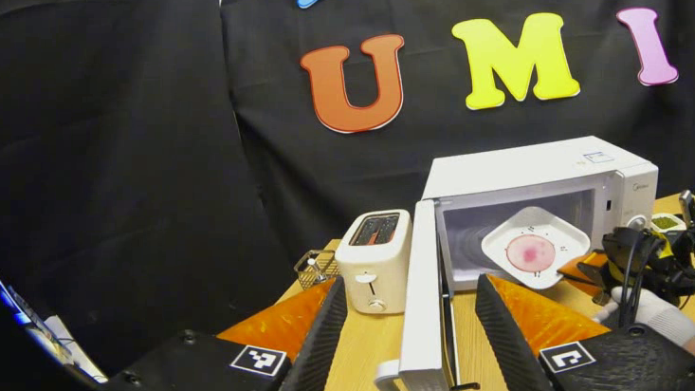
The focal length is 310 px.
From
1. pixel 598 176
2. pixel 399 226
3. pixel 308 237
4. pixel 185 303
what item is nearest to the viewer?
pixel 598 176

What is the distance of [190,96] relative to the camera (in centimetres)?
73.1

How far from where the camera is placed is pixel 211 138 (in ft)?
2.640

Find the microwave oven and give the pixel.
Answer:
(539, 204)

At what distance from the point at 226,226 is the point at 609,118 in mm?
1184

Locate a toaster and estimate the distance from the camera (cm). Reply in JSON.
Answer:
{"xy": [374, 247], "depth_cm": 50.3}

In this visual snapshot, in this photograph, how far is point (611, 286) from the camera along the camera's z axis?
0.241 m

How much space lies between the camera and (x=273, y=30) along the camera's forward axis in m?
0.781

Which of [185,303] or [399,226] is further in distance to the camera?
[185,303]

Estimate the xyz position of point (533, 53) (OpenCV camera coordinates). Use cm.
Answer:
(49.8, -43.7, 62.8)

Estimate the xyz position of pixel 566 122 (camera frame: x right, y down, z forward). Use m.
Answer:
(0.605, -0.216, 0.659)

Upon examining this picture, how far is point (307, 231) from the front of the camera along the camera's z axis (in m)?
0.997

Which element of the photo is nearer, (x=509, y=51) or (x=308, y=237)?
(x=509, y=51)

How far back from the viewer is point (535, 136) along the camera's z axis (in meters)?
0.707

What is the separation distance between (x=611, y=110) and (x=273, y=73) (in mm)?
1017

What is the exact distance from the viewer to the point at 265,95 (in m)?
0.841

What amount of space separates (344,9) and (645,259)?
93.3 centimetres

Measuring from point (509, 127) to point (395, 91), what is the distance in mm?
340

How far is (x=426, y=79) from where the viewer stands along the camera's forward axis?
29.25 inches
